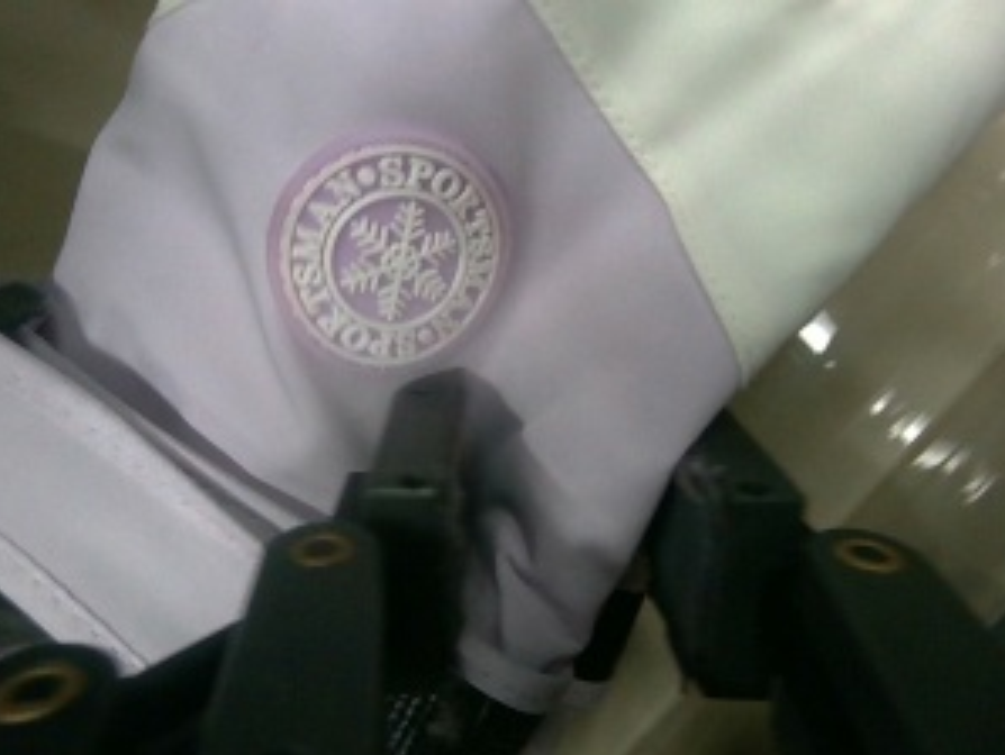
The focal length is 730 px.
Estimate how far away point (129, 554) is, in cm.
8.2
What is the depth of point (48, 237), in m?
0.170
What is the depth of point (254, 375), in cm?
8.7
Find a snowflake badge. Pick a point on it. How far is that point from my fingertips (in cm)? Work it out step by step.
Where the fingertips would meet: pixel (535, 460), depth ≈ 11.2 cm
Snowflake badge: pixel (386, 230), depth ≈ 8.3 cm
Forward = object depth − fingertip depth = 8.3 − 11.2 = -2.9 cm
Right of the fingertips ≈ -1.9 cm
Down from the fingertips ≈ -2.8 cm
Distance = √(forward² + right² + down²) = √((-2.9)² + (-1.9)² + (-2.8)²) = 4.5 cm
